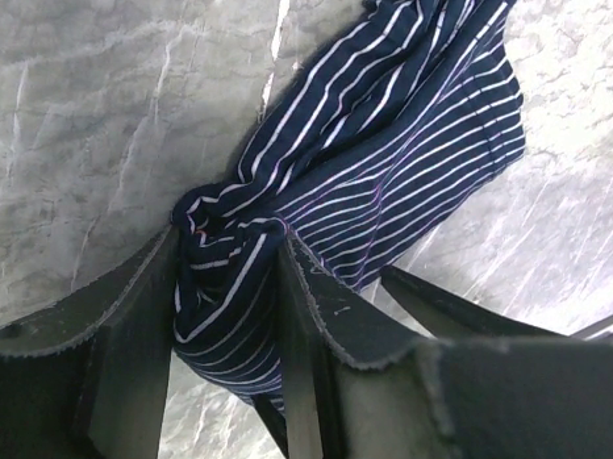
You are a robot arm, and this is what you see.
What's the approach distance from the fingertips to the underwear at <408, 107>? A rough figure will do. Spell it out.
Answer: Thirty-nine millimetres.
What's the left-right separation from the fingertips to the underwear at <408, 107>? A rough figure will do. Spell it out.
Answer: Right by fifty-six millimetres.
